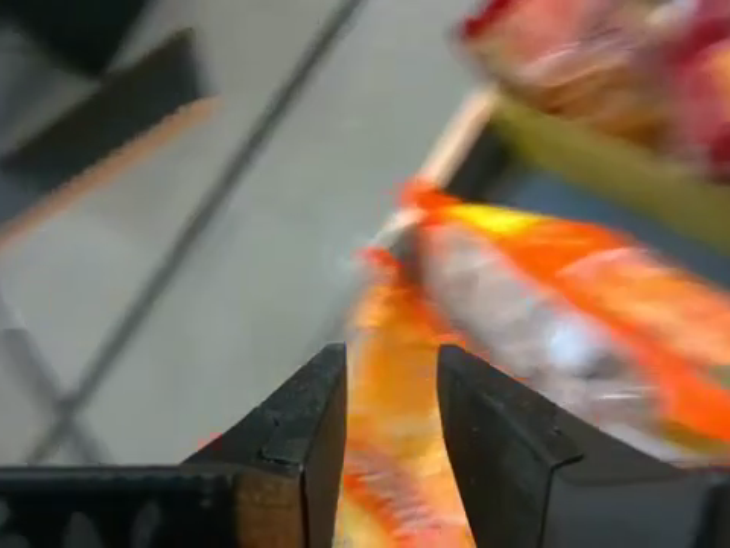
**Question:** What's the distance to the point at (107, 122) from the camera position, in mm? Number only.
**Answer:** 1921

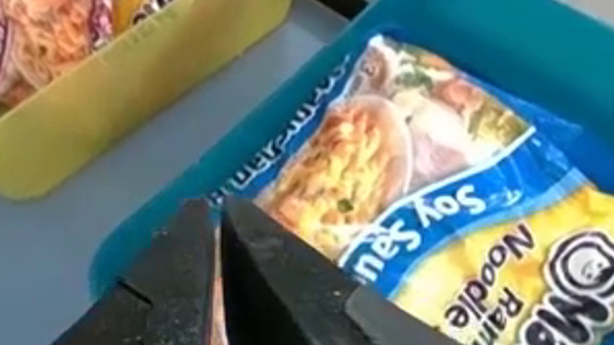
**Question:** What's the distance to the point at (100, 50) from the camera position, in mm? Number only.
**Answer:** 240

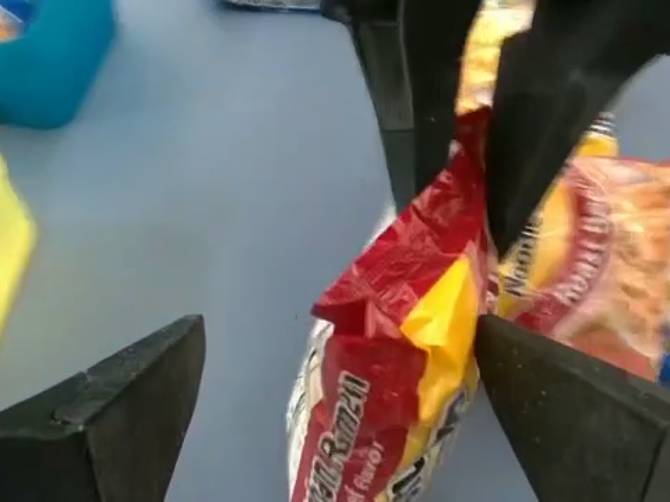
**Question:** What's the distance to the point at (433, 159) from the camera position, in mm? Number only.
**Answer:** 117

